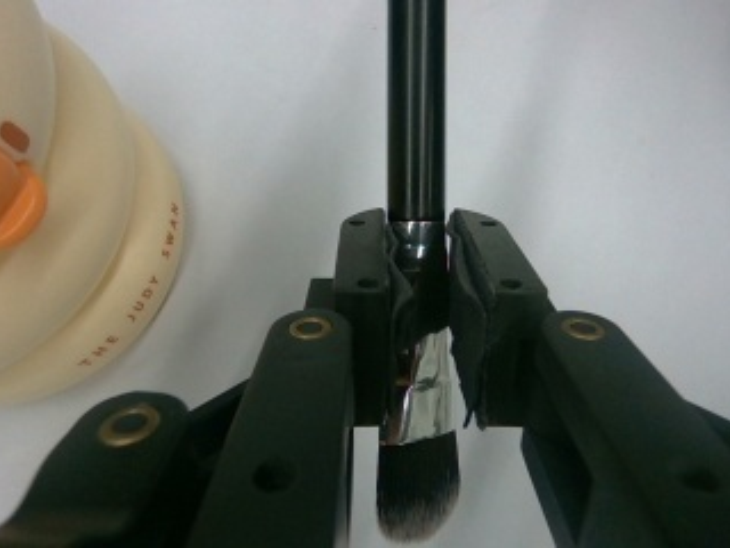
the makeup brush at 416,138 distance from viewpoint: 0.090 m
dist point 315,101 to the makeup brush at 416,138: 0.107 m
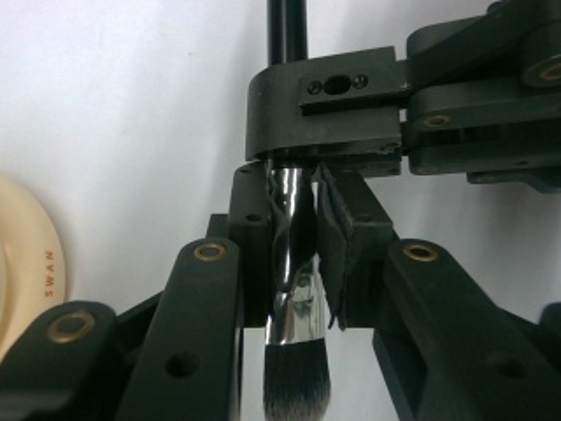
the makeup brush at 297,293 distance from viewpoint: 0.092 m
dist the makeup brush at 297,293 to point 132,297: 0.098 m
